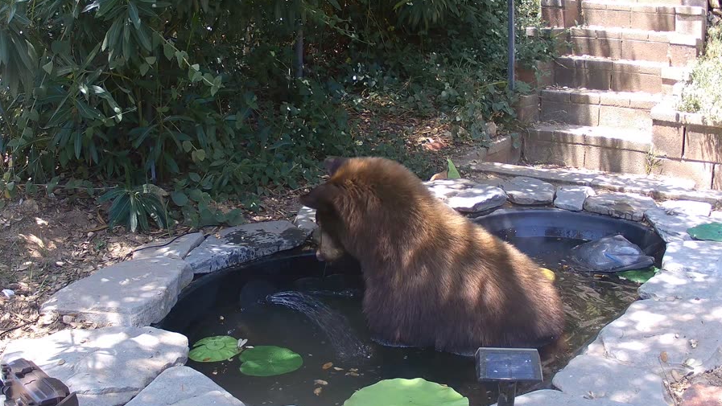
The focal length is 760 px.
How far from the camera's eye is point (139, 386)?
11.5ft

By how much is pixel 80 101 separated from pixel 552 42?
6.24 metres

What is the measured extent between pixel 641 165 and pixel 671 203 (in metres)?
2.11

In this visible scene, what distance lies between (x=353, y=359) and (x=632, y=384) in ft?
4.73

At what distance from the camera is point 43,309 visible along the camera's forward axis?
168 inches

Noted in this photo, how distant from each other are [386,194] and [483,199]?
1.98m

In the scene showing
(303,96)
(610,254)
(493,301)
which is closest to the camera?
(493,301)

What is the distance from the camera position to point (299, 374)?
4.02 meters

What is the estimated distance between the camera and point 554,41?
9409mm

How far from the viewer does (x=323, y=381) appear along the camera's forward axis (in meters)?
3.95

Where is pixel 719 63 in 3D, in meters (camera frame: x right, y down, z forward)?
(3.99, -1.56, 8.49)

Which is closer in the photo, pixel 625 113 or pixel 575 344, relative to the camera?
pixel 575 344

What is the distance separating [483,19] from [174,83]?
16.3 ft

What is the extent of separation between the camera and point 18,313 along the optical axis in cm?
427

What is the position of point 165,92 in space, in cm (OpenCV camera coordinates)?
(-146, -83, 561)

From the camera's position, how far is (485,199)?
5990 millimetres

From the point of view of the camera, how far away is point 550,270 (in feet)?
17.4

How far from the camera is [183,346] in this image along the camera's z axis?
3.89m

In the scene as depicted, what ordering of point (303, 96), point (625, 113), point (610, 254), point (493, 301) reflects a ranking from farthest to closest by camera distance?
point (625, 113)
point (303, 96)
point (610, 254)
point (493, 301)

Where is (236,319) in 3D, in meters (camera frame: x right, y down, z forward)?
(-0.77, 0.72, 4.69)

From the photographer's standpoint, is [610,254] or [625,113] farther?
[625,113]

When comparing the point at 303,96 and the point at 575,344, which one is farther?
the point at 303,96

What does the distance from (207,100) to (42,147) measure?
1291 millimetres
